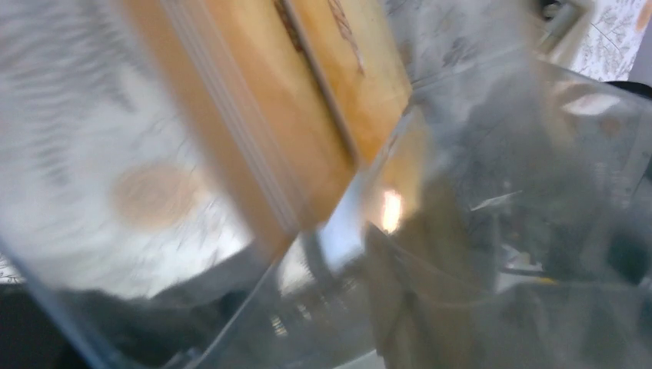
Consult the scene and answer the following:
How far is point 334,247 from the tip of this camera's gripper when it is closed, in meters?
0.121

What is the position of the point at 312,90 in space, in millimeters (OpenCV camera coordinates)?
(-9, -59, 201)

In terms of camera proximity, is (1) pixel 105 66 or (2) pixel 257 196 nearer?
(1) pixel 105 66

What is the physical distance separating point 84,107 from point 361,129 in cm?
15.8

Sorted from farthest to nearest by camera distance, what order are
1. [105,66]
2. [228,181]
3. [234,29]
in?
[228,181]
[234,29]
[105,66]

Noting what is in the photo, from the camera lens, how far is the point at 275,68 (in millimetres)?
183

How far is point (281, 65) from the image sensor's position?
0.184m

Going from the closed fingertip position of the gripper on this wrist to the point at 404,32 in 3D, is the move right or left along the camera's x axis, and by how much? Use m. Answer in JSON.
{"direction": "right", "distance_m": 0.055}

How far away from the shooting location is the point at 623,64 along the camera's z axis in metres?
0.447

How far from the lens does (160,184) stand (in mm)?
173

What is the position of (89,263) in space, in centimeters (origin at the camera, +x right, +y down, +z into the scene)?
(-12.2, 3.9, 16.8)

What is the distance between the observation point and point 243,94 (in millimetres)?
178

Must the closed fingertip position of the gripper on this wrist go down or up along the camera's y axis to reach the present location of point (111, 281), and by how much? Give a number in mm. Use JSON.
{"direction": "down", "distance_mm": 32}

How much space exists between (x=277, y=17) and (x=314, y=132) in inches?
2.73

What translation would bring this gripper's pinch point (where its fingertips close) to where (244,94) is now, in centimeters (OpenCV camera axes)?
(-4.3, -6.9, 2.9)

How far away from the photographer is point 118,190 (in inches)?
6.39

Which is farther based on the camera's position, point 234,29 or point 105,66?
point 234,29

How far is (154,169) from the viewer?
0.553ft

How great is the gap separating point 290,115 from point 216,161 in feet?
0.167

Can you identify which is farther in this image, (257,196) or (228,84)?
(257,196)

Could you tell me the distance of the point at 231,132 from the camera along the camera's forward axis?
0.601 feet

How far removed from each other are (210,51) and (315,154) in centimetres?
8.9

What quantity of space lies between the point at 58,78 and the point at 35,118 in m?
0.019

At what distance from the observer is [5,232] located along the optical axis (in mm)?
144

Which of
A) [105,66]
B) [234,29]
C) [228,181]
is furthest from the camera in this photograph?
[228,181]

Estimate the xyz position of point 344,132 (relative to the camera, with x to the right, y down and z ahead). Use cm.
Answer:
(1.2, -3.8, 22.6)

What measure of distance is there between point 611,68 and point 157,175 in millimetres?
552
